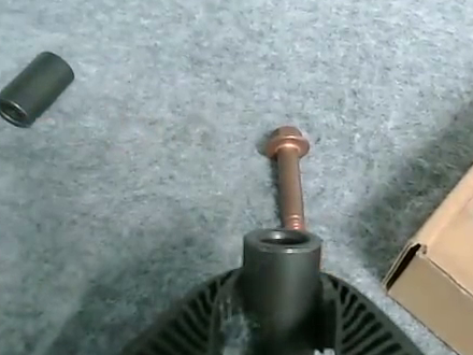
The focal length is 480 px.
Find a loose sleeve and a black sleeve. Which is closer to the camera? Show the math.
Loose sleeve: at (32, 88), depth ≈ 20.8 cm
Black sleeve: at (281, 260), depth ≈ 11.2 cm
Comparison: 11.2 < 20.8
Closer: black sleeve
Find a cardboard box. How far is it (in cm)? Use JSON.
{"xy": [455, 256], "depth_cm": 20.8}
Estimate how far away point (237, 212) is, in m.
0.204
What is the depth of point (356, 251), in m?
0.203
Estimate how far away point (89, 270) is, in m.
0.180
